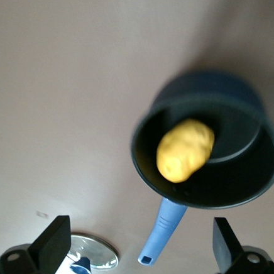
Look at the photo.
Seen from the camera, the pot seen at column 241, row 176 lies at a depth of 325 mm.
Of the potato seen at column 186, row 151 and the spot at column 50, row 183, nearest the camera position is the potato seen at column 186, row 151.
In terms of distance to the camera, between the spot at column 206, row 242 and the spot at column 96, row 156 the larger belongs to the spot at column 206, row 242.
Of the spot at column 115, row 17 and the spot at column 71, row 102, the one sitting further away is the spot at column 71, row 102.
